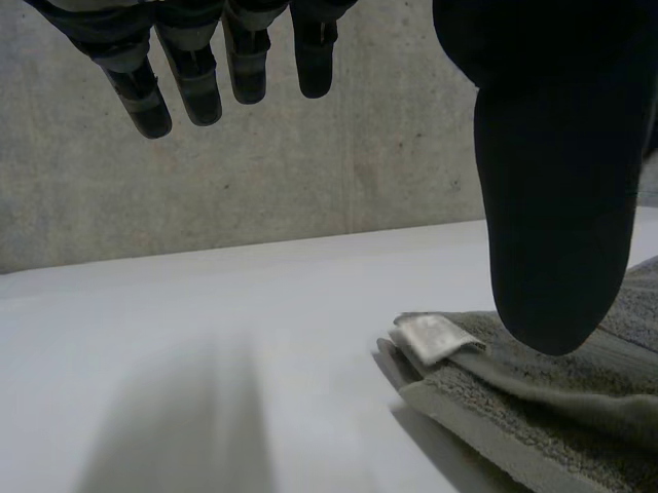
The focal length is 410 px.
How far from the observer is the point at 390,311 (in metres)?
0.390

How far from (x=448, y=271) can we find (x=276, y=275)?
0.218 m

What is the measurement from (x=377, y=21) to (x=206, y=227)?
0.438 metres

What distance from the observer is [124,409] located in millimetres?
255

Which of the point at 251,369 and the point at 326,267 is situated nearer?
the point at 251,369

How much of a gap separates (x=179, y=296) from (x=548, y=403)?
0.397 m

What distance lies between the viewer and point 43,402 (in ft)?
0.876

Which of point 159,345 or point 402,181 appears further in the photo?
point 402,181

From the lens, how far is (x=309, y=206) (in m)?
0.695

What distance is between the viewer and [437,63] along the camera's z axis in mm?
697

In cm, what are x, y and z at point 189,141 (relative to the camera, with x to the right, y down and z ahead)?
(-21.6, -16.8, 62.1)

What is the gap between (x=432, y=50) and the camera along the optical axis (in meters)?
0.689

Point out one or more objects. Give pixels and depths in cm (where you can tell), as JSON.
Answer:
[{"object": "towel", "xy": [535, 402], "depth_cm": 14.7}, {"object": "small white label", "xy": [432, 335]}]

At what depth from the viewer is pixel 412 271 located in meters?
0.509

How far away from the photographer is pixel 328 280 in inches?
19.13

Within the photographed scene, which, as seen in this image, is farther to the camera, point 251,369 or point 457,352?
point 251,369

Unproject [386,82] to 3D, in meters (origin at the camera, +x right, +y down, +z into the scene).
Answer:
(0.095, -0.284, 0.681)

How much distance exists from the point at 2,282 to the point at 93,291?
0.165 metres
